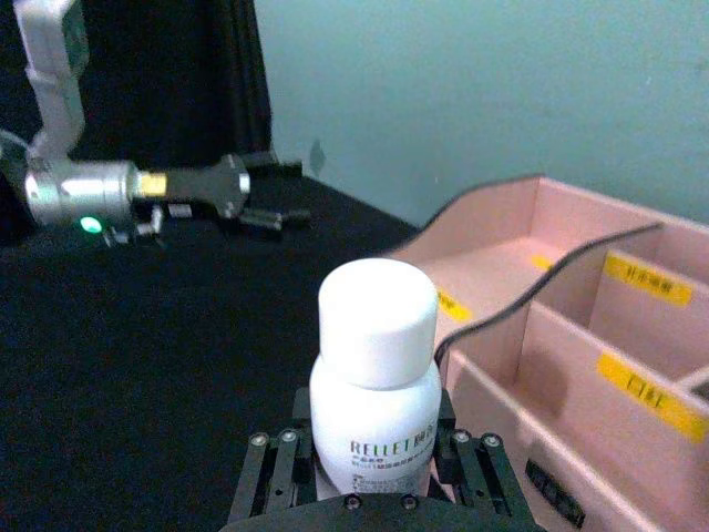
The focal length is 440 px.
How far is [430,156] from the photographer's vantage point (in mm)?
585

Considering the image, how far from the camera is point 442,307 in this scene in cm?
29.2

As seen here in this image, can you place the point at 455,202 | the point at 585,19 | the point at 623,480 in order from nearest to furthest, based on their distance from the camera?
the point at 623,480, the point at 455,202, the point at 585,19

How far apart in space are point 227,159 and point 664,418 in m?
0.377

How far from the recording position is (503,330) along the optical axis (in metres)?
0.254

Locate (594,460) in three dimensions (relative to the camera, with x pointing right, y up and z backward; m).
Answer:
(0.127, -0.102, -0.227)

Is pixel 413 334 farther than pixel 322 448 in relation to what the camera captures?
No

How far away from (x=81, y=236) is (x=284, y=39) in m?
0.516

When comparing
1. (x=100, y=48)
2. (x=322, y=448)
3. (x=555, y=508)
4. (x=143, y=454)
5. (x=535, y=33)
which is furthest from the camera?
(x=100, y=48)

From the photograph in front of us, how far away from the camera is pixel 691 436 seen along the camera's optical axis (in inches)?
7.22

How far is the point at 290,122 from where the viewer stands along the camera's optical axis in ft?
2.989

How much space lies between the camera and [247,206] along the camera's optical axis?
0.382 meters

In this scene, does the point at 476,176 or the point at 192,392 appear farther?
the point at 476,176

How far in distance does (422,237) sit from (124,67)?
77.1 centimetres

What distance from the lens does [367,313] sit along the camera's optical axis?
0.107m

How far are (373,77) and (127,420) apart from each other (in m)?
0.541

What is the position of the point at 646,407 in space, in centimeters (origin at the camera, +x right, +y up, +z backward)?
(13.6, -6.5, -19.9)

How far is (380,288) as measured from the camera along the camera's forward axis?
11.4 cm

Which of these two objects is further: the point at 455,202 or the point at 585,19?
the point at 585,19

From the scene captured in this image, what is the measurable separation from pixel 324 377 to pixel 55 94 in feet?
0.972

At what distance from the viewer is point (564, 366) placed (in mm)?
239

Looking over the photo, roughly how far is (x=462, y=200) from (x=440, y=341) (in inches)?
5.24

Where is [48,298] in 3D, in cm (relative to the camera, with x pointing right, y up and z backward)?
(-34.3, -3.7, -48.7)
